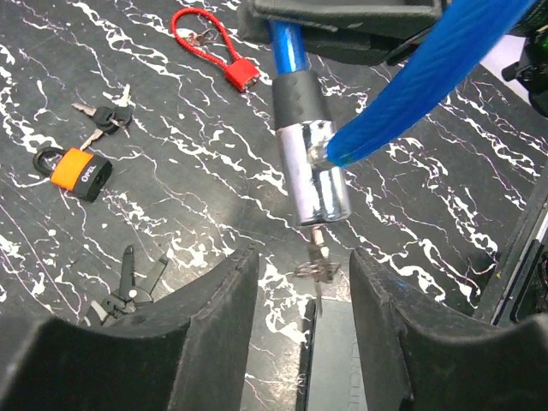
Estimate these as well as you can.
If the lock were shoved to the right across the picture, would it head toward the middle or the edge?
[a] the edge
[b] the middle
[b] the middle
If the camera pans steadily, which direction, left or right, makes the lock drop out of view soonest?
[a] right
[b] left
[a] right
